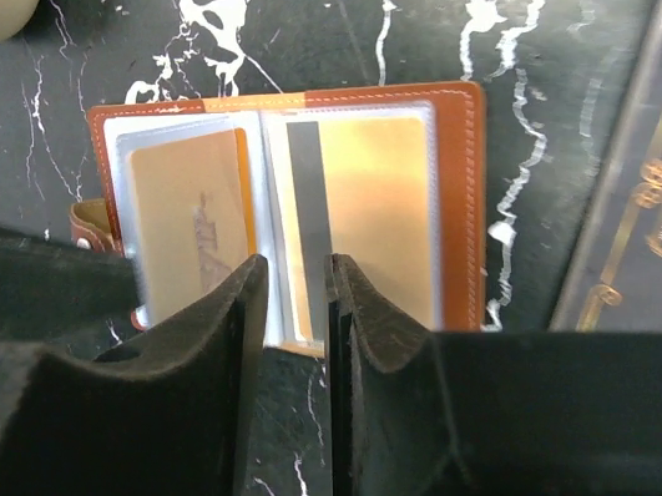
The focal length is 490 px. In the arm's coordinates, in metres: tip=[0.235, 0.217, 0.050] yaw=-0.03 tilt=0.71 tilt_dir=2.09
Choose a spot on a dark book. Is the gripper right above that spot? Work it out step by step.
Dark book: at (642, 274)
Going straight down, the gripper lands at: (329, 233)
Offset right in the image: about 0.097 m
Offset up in the image: about 0.001 m
Image right, in the arm's axes = (cos(yaw), sin(yaw)) = (cos(-0.03), sin(-0.03)) = (1.000, -0.030)
Image up, in the arm's axes = (-sin(yaw), cos(yaw)) = (0.030, 1.000)
Move = offset right * image right + offset up * image up = 0.097 * (1.000, -0.030) + 0.001 * (0.030, 1.000) = (0.097, -0.002) m
Target = tip + move = (0.235, 0.217) + (0.097, -0.002) = (0.332, 0.215) m
Length of the move = sqrt(0.097^2 + (-0.002)^2) = 0.097 m
Lined up (within 0.02 m)? 0.097 >= 0.02, so no
